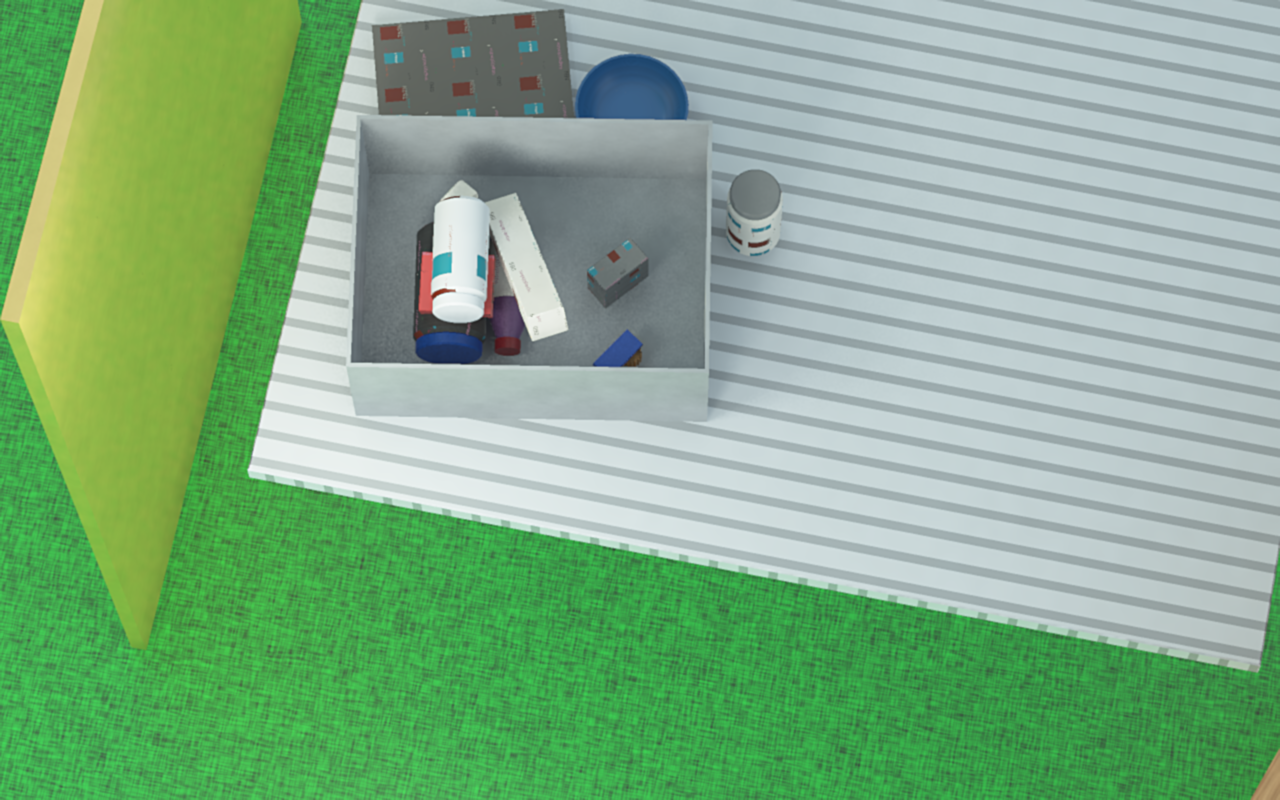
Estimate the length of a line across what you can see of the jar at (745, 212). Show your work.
Real size: about 6.1 cm
Edges: (727, 211), (781, 214)
Size in the image = sqrt((781 - 727)^2 + (214 - 211)^2) = 54 px
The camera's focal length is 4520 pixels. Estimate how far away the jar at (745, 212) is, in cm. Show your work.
Distance = focal length * real size / size in the image = 4520 * 6.1 / 54 = 510.6 cm
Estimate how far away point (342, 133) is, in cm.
525.7
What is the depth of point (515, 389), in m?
5.047
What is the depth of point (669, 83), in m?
5.257
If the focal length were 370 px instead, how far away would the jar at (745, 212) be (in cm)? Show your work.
Distance = focal length * real size / size in the image = 370 * 6.1 / 54 = 41.8 cm
